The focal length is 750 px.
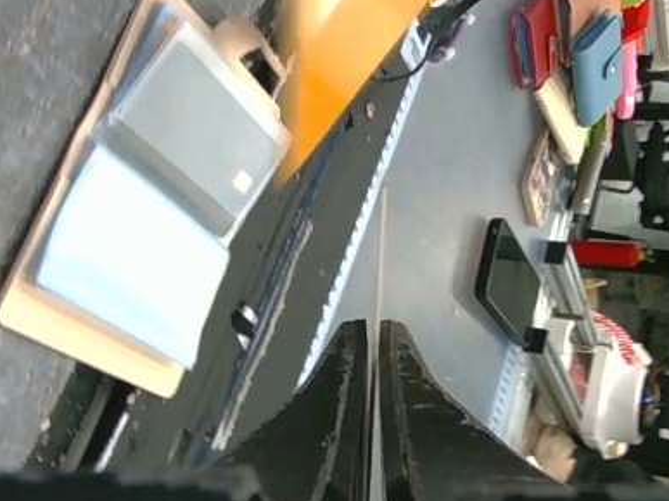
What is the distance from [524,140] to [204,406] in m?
0.503

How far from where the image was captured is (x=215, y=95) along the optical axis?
333 mm

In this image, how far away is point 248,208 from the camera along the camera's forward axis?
371mm

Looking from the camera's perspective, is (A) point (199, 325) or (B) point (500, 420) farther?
(B) point (500, 420)

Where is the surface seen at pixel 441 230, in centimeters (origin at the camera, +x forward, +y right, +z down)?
(59.9, 8.7, -1.6)

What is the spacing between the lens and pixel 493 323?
72.8cm

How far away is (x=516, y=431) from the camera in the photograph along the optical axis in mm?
815

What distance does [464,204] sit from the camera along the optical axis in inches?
25.14

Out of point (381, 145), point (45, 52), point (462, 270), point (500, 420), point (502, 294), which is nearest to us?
point (45, 52)

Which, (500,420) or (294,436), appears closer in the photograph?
(294,436)

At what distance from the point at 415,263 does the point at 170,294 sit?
27.0 cm

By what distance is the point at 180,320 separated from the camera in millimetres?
337

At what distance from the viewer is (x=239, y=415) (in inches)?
15.53

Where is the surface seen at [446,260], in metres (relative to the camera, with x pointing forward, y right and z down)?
(0.613, 0.093, 0.008)

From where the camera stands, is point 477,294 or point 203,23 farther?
point 477,294

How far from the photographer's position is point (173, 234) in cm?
33.3

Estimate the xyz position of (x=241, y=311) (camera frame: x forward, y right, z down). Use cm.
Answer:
(39.2, -4.8, 3.2)

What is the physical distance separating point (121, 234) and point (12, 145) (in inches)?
2.13

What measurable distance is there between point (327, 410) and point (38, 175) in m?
0.224

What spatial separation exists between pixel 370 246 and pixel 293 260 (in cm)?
9.1

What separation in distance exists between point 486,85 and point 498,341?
257mm

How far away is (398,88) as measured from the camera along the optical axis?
51.2cm

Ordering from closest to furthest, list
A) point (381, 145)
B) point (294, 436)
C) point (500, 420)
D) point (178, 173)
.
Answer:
point (294, 436)
point (178, 173)
point (381, 145)
point (500, 420)
